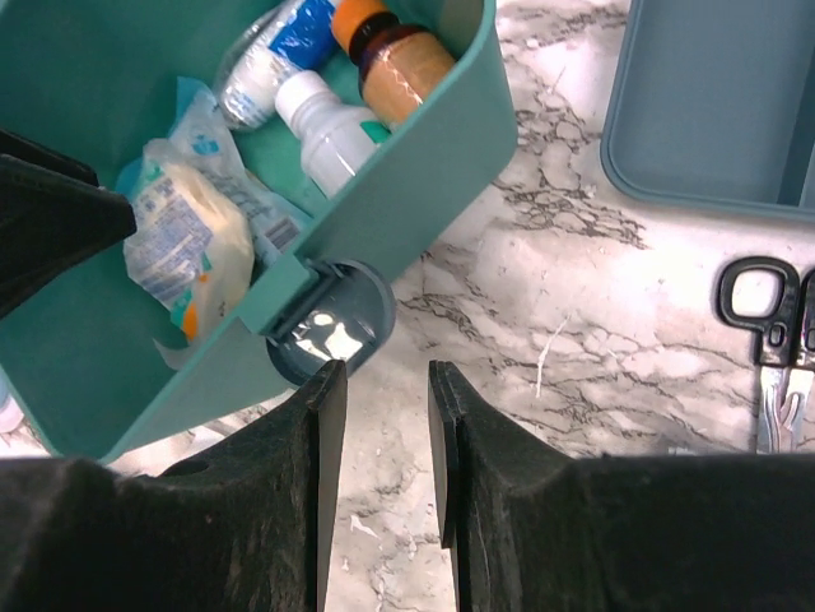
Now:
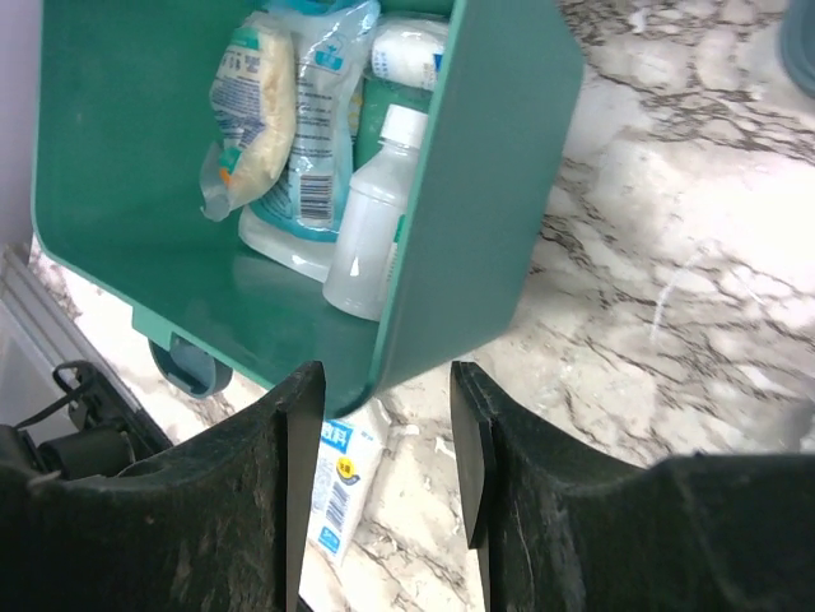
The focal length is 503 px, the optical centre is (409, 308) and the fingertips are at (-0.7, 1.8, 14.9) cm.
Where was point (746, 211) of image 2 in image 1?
[596, 284]
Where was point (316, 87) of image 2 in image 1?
[216, 174]
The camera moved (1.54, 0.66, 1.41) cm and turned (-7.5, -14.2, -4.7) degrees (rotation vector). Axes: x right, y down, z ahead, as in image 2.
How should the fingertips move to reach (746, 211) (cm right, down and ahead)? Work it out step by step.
In image 1: (596, 284)
Lens distortion: small, but the point shifts too little to triangulate reliably
Depth by eye ≈ 19.3 cm
Right of the camera ≈ 13.1 cm
Down from the camera ≈ -3.8 cm
Offset = (right, down, depth) - fingertips = (13.1, -3.8, 19.3) - (-0.7, 1.8, 14.9) = (13.8, -5.6, 4.4) cm
Is that point where the fingertips would close? no
